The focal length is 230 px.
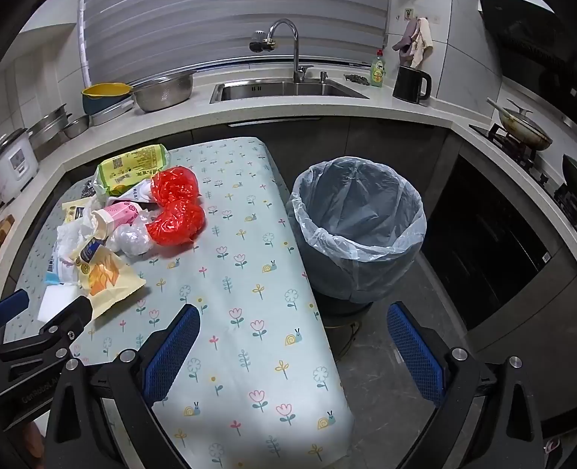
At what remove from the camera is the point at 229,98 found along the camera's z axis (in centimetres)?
94.8

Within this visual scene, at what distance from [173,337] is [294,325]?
0.183 m

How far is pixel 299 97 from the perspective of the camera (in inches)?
26.34

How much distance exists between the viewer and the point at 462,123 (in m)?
0.728

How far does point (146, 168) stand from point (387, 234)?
0.550m

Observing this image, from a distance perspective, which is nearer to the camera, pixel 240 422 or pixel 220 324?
pixel 240 422

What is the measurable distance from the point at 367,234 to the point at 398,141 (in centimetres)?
49.1

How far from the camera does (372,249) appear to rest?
313 mm

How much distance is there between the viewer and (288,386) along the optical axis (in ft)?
0.644

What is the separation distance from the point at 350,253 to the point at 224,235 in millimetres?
184

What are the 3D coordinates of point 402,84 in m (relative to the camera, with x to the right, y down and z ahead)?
(0.495, -0.672, 0.780)

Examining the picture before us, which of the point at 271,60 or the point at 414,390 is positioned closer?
the point at 414,390

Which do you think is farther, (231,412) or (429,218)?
(429,218)

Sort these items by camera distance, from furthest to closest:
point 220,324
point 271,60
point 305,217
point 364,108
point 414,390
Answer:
point 271,60 → point 414,390 → point 364,108 → point 305,217 → point 220,324

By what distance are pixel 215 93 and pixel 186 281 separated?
0.808 m

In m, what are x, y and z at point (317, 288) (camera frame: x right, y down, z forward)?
(0.055, 0.101, 0.431)

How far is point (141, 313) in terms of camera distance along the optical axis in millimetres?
244

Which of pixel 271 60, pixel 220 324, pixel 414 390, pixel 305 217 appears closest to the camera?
pixel 220 324

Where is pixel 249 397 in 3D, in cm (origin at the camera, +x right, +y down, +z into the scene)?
(-3.9, 16.1, 18.7)

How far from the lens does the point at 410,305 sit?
3.358ft

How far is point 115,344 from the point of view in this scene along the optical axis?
0.210m

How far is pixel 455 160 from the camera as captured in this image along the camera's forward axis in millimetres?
792

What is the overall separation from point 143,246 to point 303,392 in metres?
0.280
